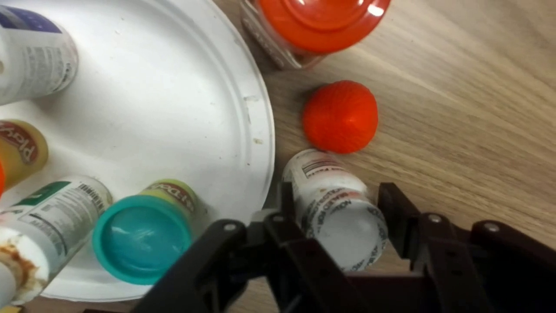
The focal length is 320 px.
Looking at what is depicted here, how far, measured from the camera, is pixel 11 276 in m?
0.135

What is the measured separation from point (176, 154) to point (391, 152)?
0.150 m

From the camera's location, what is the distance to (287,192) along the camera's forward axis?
0.150 meters

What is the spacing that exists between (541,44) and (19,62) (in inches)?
11.96

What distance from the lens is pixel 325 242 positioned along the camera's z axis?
0.147m

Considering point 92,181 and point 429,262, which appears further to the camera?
point 92,181

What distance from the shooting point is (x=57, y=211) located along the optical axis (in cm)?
16.7

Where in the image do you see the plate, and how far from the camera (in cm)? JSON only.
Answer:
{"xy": [259, 117], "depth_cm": 19.1}

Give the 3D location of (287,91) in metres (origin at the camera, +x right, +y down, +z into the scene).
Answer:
(0.005, -0.044, 0.209)

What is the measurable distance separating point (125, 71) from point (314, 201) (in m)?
0.140

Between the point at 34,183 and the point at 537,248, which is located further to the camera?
the point at 34,183

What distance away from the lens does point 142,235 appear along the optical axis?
0.567ft

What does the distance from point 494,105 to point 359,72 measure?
10.2cm

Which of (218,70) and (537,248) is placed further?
(218,70)

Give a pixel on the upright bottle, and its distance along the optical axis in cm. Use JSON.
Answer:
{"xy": [337, 218], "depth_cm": 14.5}

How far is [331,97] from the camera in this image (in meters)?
0.178

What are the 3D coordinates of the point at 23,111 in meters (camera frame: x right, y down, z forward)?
(-0.158, -0.029, 0.196)

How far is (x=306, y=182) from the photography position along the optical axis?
17.1cm

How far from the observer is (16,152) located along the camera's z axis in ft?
0.570
